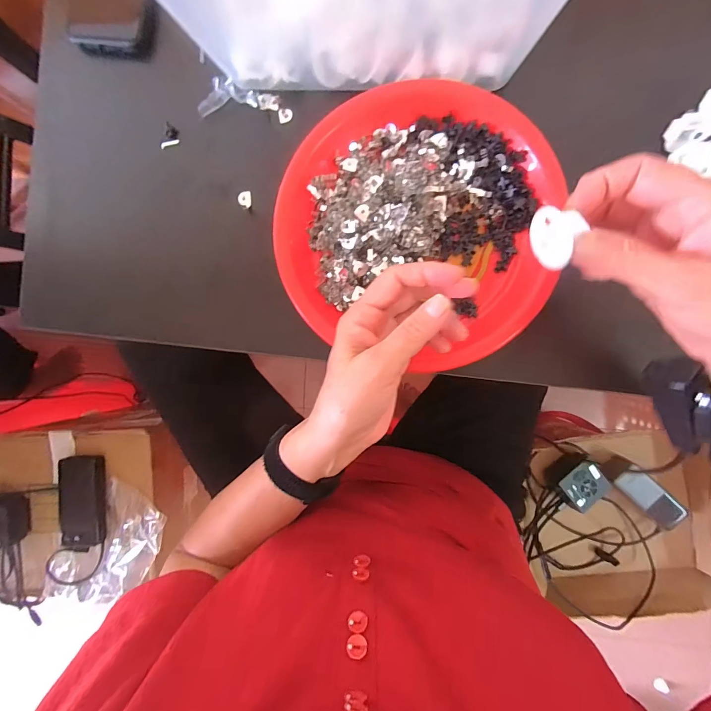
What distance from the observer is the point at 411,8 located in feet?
0.899

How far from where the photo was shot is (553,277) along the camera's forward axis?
27.9cm

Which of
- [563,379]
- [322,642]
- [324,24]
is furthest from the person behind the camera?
[563,379]

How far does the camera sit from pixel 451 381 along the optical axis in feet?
1.565

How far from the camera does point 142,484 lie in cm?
62.0

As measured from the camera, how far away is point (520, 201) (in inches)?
11.24

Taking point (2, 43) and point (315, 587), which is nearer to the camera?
point (315, 587)

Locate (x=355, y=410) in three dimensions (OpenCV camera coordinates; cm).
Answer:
(0.0, 3.4, 21.6)

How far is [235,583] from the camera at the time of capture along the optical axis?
260mm

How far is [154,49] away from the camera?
0.344 meters

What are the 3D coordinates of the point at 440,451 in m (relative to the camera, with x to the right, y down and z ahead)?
(0.114, 0.129, 0.469)

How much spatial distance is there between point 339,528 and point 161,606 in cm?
13.6

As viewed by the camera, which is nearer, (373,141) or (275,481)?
(275,481)

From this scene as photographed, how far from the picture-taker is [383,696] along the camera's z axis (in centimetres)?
19.7

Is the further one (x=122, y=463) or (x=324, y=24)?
(x=122, y=463)

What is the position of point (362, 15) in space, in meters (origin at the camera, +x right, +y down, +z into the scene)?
(0.005, -0.271, 0.280)

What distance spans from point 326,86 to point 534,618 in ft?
1.452

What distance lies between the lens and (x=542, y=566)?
601 millimetres

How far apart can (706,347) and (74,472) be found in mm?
815

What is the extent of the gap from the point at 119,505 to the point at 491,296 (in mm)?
696

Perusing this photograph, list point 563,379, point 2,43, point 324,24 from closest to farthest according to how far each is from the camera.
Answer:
1. point 324,24
2. point 563,379
3. point 2,43

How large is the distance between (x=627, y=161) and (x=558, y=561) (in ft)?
2.421

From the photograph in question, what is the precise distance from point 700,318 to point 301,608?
289 mm
